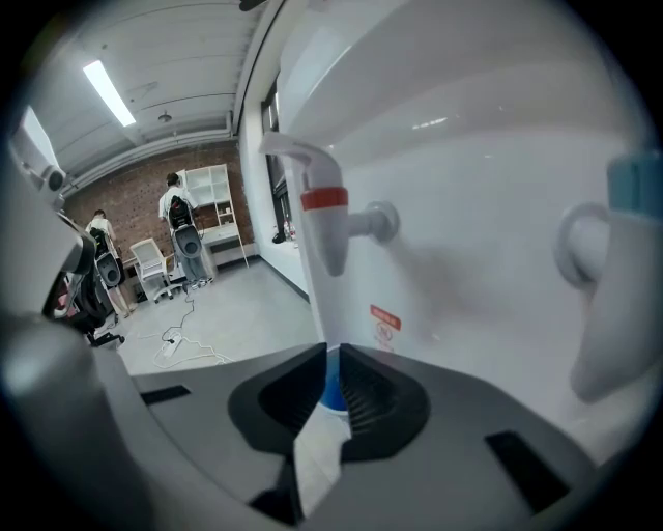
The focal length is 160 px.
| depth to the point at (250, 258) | 3.098 m. |
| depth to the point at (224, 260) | 2.802 m. |
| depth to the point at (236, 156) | 2.456 m. |
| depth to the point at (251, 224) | 2.972 m. |
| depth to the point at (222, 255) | 2.758 m. |
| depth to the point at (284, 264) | 1.584 m. |
